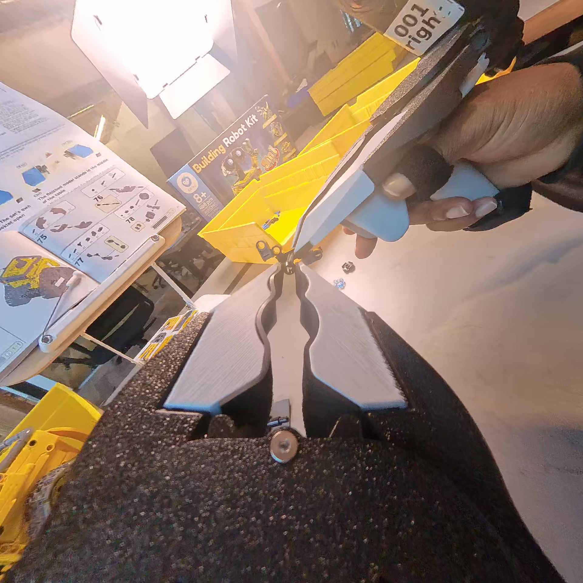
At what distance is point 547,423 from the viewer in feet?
0.431

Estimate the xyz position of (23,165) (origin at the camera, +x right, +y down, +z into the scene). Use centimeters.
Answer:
(-40.0, -18.9, 36.5)

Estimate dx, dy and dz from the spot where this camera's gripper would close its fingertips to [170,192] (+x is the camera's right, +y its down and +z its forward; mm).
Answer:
(-295, -226, 445)

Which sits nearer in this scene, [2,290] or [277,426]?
[277,426]

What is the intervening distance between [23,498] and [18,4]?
3.848 metres

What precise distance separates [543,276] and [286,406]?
9.13 inches

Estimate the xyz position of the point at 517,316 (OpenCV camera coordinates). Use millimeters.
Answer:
(160, 18, 173)

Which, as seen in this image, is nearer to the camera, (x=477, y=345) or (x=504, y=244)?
(x=477, y=345)

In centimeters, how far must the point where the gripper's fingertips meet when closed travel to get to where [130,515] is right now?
12.6

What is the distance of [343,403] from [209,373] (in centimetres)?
3.9

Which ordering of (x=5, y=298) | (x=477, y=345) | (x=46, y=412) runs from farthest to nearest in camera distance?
(x=46, y=412) → (x=5, y=298) → (x=477, y=345)

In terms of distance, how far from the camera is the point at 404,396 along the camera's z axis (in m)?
0.067

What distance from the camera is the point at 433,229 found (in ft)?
0.664

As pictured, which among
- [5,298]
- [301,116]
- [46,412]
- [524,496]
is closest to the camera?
[524,496]

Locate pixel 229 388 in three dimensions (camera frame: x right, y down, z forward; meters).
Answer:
(-0.017, 0.027, 0.068)

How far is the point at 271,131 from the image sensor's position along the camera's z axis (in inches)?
24.39

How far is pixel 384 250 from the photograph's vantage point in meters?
0.306

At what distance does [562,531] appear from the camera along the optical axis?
0.108 meters

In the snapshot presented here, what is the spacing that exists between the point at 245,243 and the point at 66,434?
0.347 metres

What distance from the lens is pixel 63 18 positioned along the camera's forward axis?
8.141 ft

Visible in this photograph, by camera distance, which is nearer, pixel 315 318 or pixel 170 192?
pixel 315 318

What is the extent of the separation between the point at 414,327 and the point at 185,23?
0.720 m

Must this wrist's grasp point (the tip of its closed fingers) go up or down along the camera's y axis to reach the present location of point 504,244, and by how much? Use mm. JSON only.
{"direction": "up", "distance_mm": 27}

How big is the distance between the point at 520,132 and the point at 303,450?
0.196 m

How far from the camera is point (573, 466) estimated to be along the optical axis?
0.385 feet

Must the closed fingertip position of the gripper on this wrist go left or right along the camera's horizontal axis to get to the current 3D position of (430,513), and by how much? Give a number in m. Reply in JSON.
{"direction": "right", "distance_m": 0.025}

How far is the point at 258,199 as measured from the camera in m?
0.640
